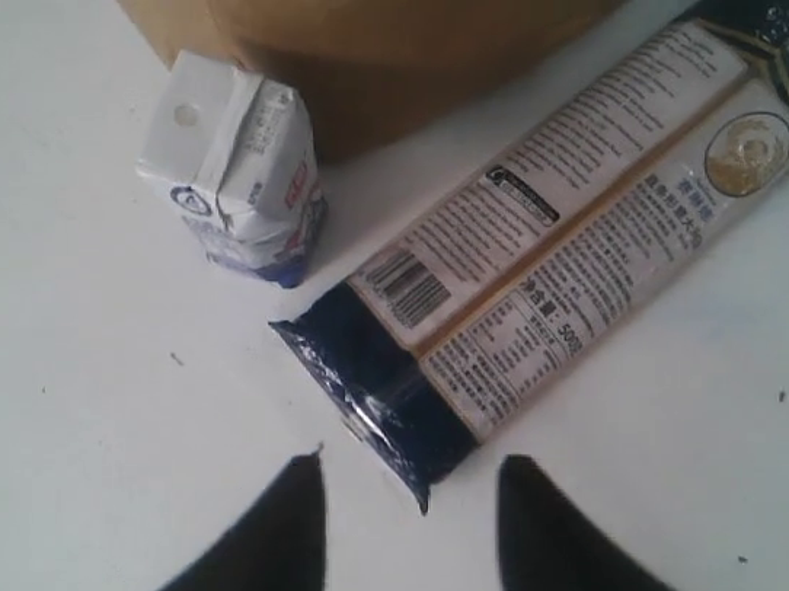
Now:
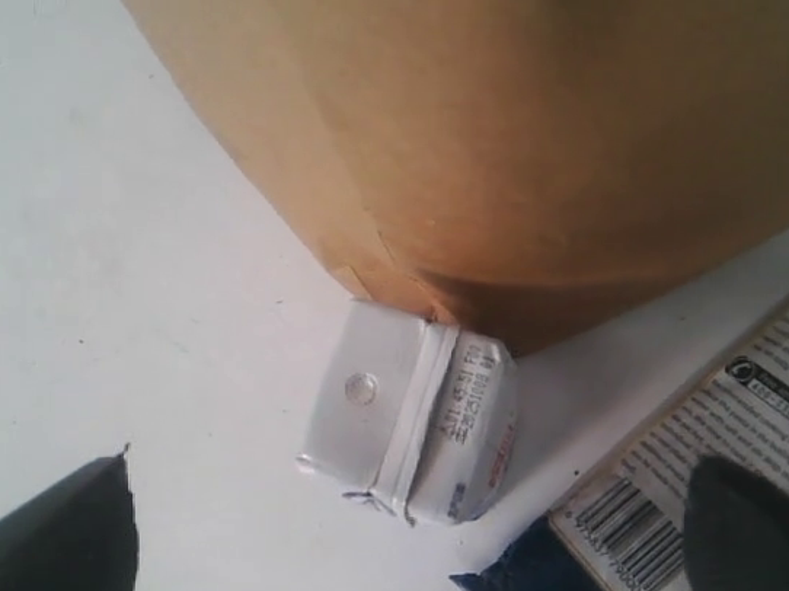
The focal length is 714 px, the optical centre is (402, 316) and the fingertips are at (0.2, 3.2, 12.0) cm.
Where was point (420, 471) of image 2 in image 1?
[228, 172]
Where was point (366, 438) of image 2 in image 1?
[189, 150]
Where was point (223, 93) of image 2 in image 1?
out of view
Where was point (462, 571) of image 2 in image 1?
[278, 319]
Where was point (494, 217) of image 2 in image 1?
out of view
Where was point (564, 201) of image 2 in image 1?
out of view
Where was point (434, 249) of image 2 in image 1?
[243, 6]
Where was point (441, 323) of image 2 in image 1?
[250, 72]
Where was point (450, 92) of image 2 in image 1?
out of view
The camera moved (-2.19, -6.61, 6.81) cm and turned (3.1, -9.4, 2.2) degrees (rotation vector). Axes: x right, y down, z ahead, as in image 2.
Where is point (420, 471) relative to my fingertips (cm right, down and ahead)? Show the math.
Match in image 1: (228, 172)
Lens distortion: small
Without the rotation = (228, 172) rotated by (-3.1, 9.4, -2.2) degrees = (345, 219)
Parallax in y = 219 - 471 = -252 px
Pixels from centre = 219 - 316 = -97 px
Depth = (focal length * move down - pixels from centre * move ahead) / parallax = (714 * (-6.61) - (-97) * 6.81) / (-252) = (-4719.54 - (-660.57)) / (-252) = -4058.97 / (-252) = 16.1 cm
Right of the camera = (x - centre x) * depth / focal length = (420 - 402) * 16.1 / 714 = 0.4 cm
Down from the camera = (y - centre y) * depth / focal length = (471 - 316) * 16.1 / 714 = 3.5 cm
From the fingertips = (right, down, depth) - fingertips = (0.4, 3.5, 16.1) - (0.2, 3.2, 12.0) = (0.2, 0.3, 4.1) cm
Would closing now pinch that exact spot? no
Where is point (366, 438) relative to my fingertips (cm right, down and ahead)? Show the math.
Match in image 1: (189, 150)
Lens distortion: small
Without the rotation = (189, 150) rotated by (-3.1, 9.4, -2.2) degrees = (308, 201)
Parallax in y = 201 - 438 = -237 px
Pixels from centre = 201 - 316 = -115 px
Depth = (focal length * move down - pixels from centre * move ahead) / parallax = (714 * (-6.61) - (-115) * 6.81) / (-237) = (-4719.54 - (-783.15)) / (-237) = -3936.39 / (-237) = 16.6 cm
Right of the camera = (x - centre x) * depth / focal length = (366 - 402) * 16.6 / 714 = -0.8 cm
Down from the camera = (y - centre y) * depth / focal length = (438 - 316) * 16.6 / 714 = 2.8 cm
From the fingertips = (right, down, depth) - fingertips = (-0.8, 2.8, 16.6) - (0.2, 3.2, 12.0) = (-1.0, -0.4, 4.6) cm
Would closing now pinch that exact spot? no
